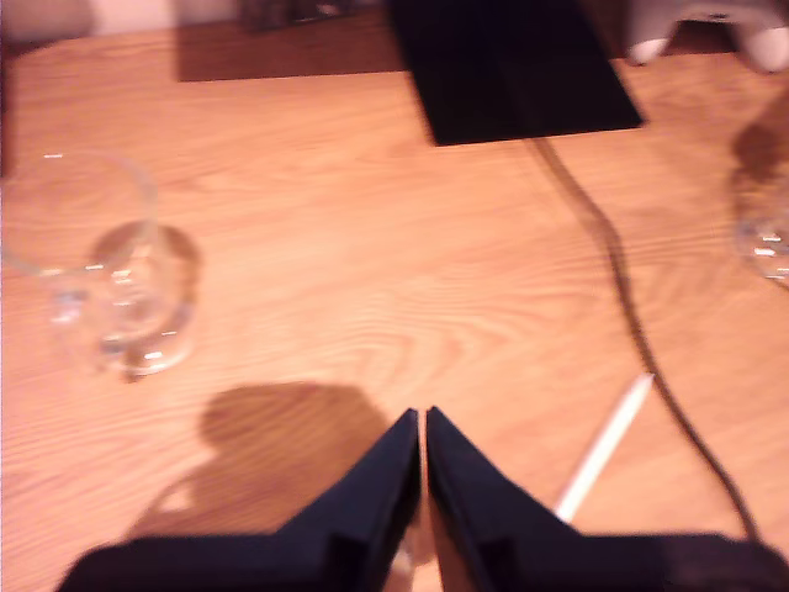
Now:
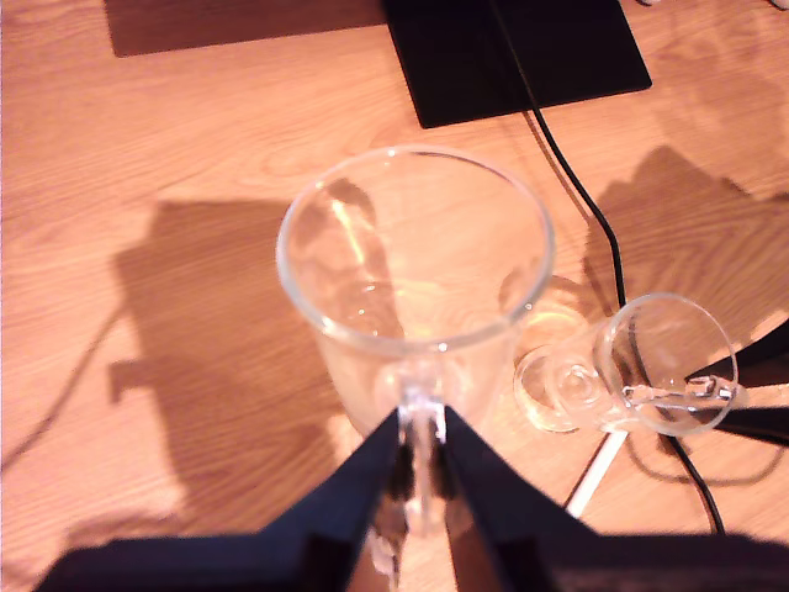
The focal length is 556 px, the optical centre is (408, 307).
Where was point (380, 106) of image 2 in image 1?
[397, 127]
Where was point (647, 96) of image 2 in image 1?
[644, 133]
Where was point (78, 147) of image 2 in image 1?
[134, 142]
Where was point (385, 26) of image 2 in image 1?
[406, 72]
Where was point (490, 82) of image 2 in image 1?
[496, 113]
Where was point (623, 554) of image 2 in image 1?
on the gripper
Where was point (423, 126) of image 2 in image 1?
[435, 144]
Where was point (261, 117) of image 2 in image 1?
[293, 130]
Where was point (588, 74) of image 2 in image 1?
[587, 112]
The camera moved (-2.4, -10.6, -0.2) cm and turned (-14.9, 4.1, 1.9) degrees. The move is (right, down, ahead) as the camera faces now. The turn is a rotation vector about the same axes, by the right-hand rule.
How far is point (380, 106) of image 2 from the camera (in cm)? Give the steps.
Match in image 1: (397, 127)
Lens distortion: small
Corrected for the turn = (397, 127) rotated by (14.9, -4.1, -1.9) degrees = (343, -52)
Shift in y = -52 - 106 = -158 px
Pixels from centre = -52 - 307 = -359 px
Depth = (focal length × move down - pixels from centre × move ahead) / shift = (556 × (-10.6) - (-359) × (-0.2)) / (-158) = (-5893.6 - 71.8) / (-158) = -5965.4 / (-158) = 37.8 cm
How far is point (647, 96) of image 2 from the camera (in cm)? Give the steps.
Match in image 1: (644, 133)
Lens distortion: small
Corrected for the turn = (644, 133) rotated by (14.9, -4.1, -1.9) degrees = (616, -44)
Shift in y = -44 - 96 = -140 px
Pixels from centre = -44 - 307 = -351 px
Depth = (focal length × move down - pixels from centre × move ahead) / shift = (556 × (-10.6) - (-351) × (-0.2)) / (-140) = (-5893.6 - 70.2) / (-140) = -5963.8 / (-140) = 42.6 cm
